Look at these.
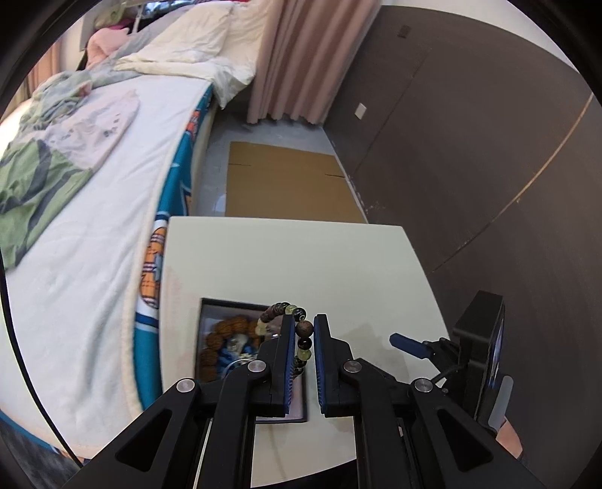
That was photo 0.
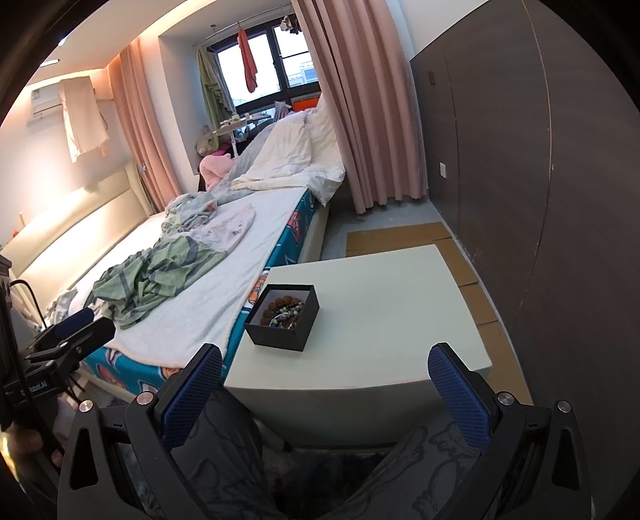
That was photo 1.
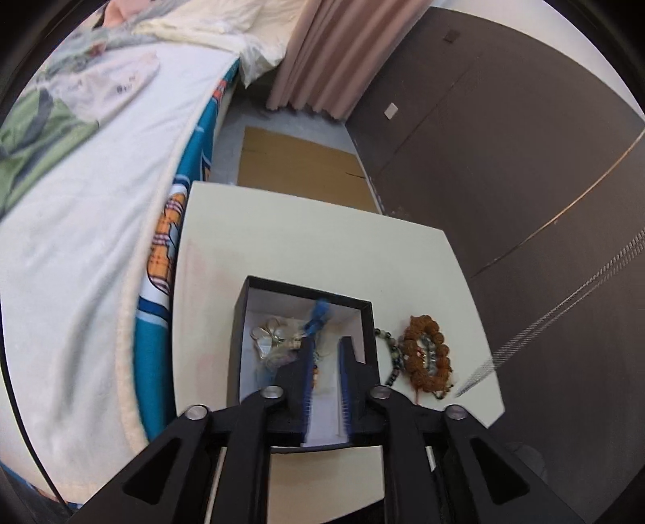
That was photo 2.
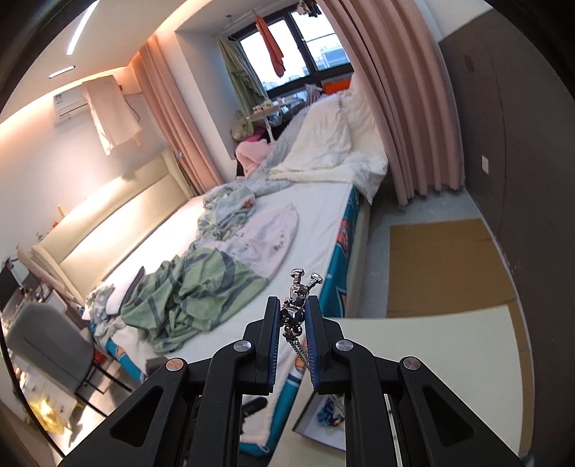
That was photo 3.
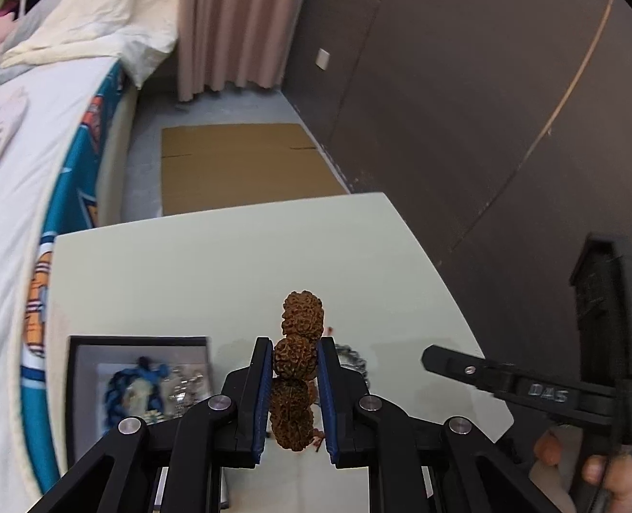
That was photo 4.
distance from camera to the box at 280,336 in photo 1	40.9 centimetres
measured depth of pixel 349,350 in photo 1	39.9 centimetres
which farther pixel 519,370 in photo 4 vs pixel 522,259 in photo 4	Pixel 522,259 in photo 4
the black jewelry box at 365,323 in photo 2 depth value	20.1 centimetres
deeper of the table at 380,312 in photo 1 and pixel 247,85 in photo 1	Pixel 247,85 in photo 1
